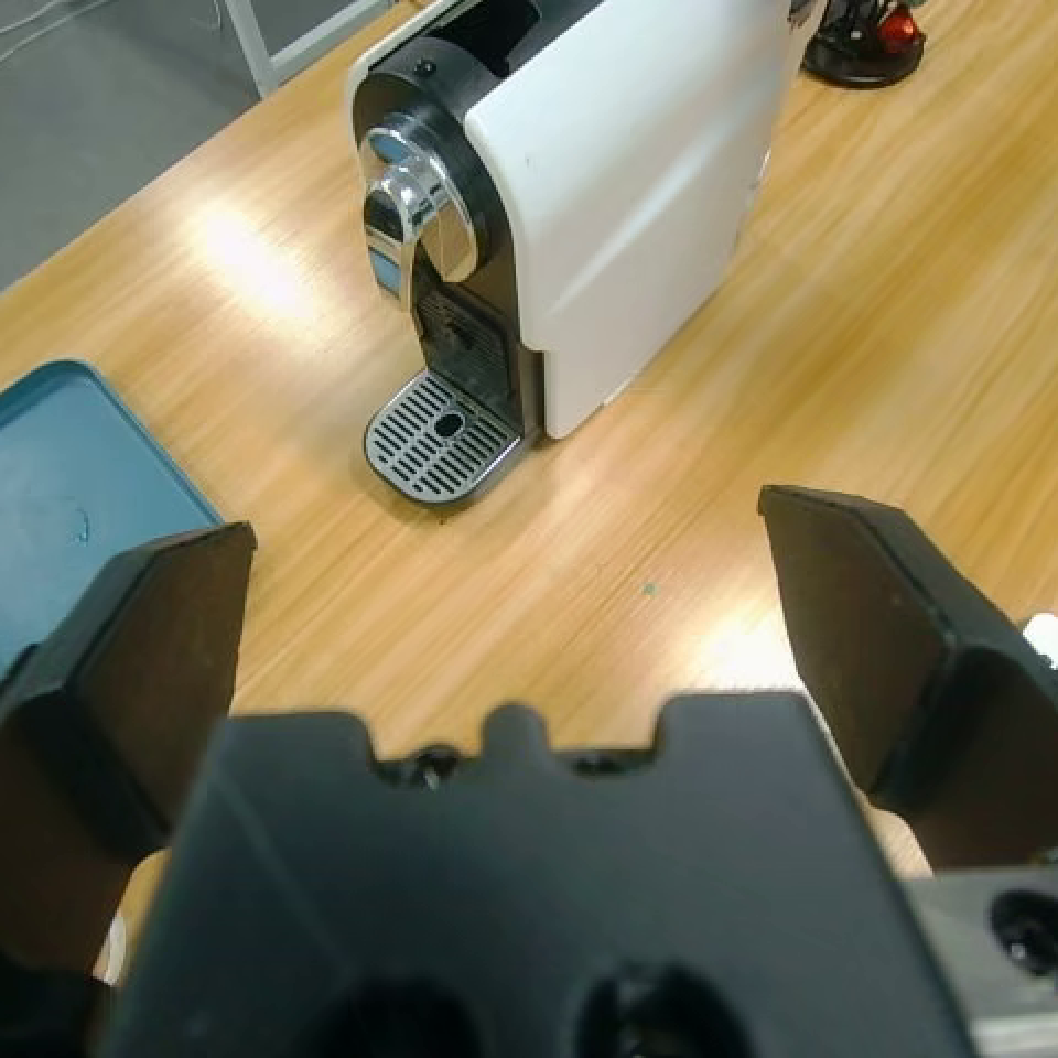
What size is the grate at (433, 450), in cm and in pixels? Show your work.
True size ≈ 7.2 cm
Edges: (403, 493), (468, 401)
Size in pixels = √((468 - 403)² + (493 - 401)²) = 113 px
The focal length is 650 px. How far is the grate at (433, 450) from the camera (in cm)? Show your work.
Distance from the camera = focal length × true size / size in pixels = 650 × 7.2 / 113 = 41.4 cm
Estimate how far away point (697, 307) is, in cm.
44.3
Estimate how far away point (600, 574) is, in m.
0.391
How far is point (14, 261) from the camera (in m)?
1.567
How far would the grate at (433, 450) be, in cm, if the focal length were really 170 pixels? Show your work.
Distance from the camera = focal length × true size / size in pixels = 170 × 7.2 / 113 = 10.8 cm
